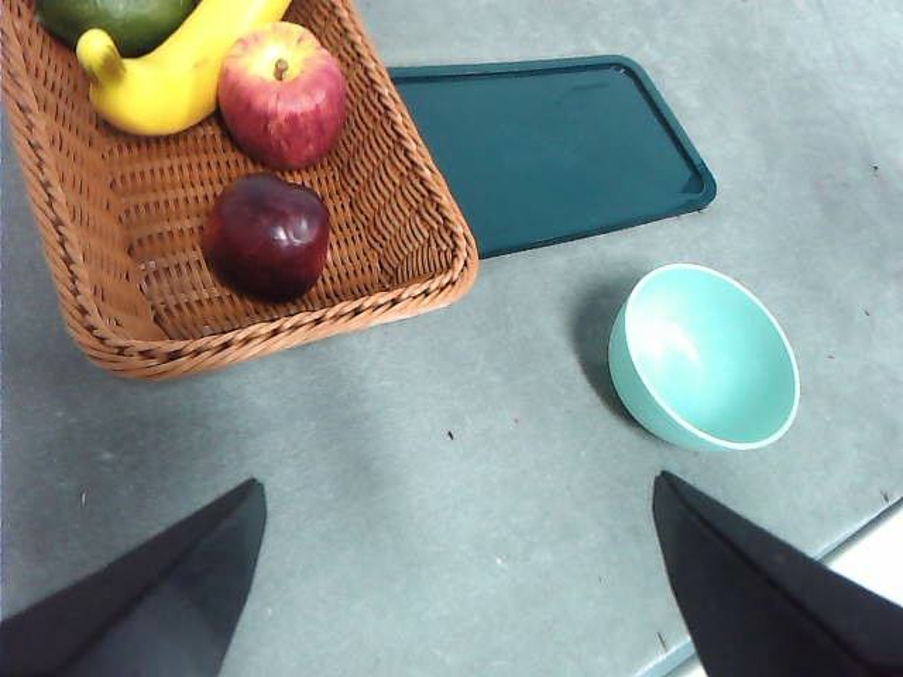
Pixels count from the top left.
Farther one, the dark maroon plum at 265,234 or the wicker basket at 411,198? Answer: Farther: the wicker basket
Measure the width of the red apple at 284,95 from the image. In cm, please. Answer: About 7.3 centimetres, judging by the image.
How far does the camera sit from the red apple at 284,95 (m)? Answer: Looks like 0.338 metres.
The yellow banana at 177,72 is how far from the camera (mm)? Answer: I'd say 339 millimetres.
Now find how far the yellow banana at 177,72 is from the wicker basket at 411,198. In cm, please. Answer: Close to 13.8 centimetres.
